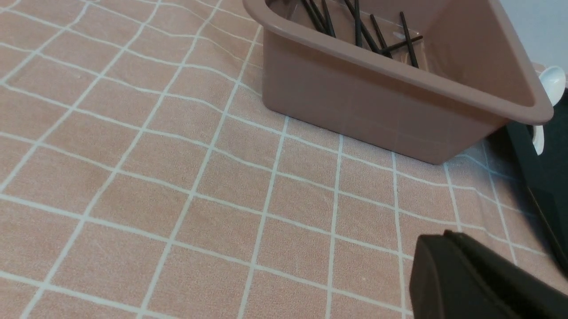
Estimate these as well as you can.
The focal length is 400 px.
(1) Which of these two is further from the camera: the surface at (285, 203), the surface at (140, 300)?
Solution: the surface at (285, 203)
(2) depth from camera for the box near (355, 106)
A rough figure will do. Say it as you would aloud.
Solution: twenty-nine centimetres
(3) Work out how far the surface at (140, 300) is from the box near (355, 106). A rough figure will do. Say it as you would aloud.
Solution: nineteen centimetres
(4) How far from the surface at (279, 263) is the surface at (285, 203)? A rough figure will do. Say it as you would aloud.
Solution: four centimetres
